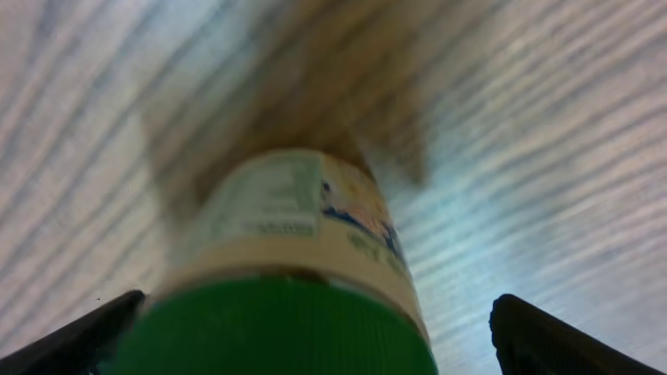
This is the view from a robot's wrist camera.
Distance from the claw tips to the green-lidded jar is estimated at 4.4 cm.
